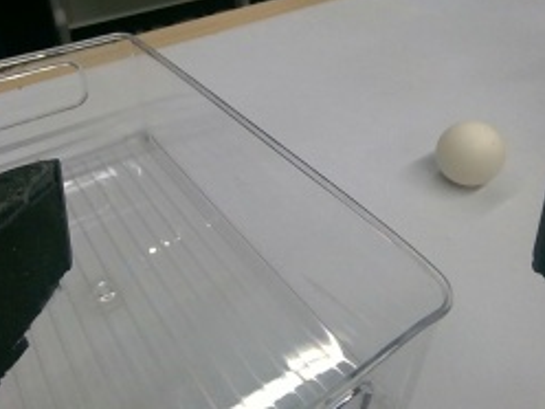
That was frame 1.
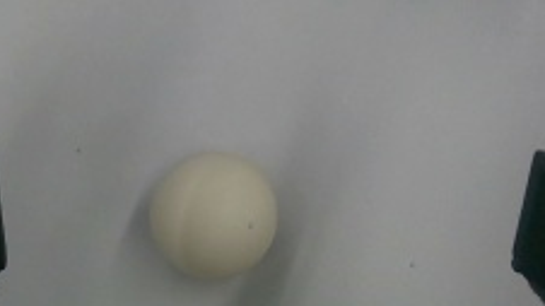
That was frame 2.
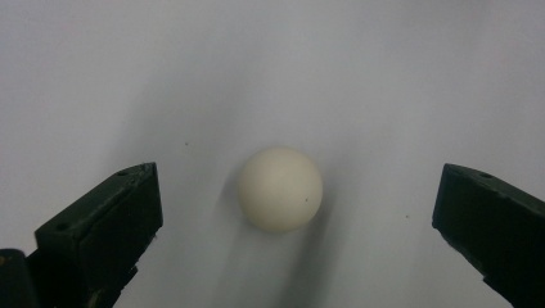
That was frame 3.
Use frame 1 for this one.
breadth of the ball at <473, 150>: 37 millimeters
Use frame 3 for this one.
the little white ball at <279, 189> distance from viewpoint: 112 millimeters
